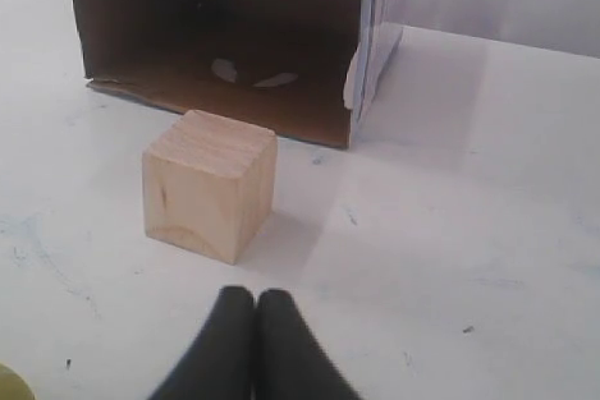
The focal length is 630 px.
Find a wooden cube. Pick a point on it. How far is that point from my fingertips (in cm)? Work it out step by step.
Where the fingertips would meet: pixel (252, 336), depth ≈ 12.0 cm
Wooden cube: pixel (210, 169), depth ≈ 33.8 cm
Forward = object depth − fingertip depth = 33.8 − 12.0 = 21.8 cm
Right of the fingertips ≈ -2.4 cm
Down from the fingertips ≈ -3.2 cm
Straight-line distance = √(forward² + right² + down²) = √(21.8² + (-2.4)² + (-3.2)²) = 22.2 cm
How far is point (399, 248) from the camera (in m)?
0.383
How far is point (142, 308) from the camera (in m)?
0.332
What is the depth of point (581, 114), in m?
0.541
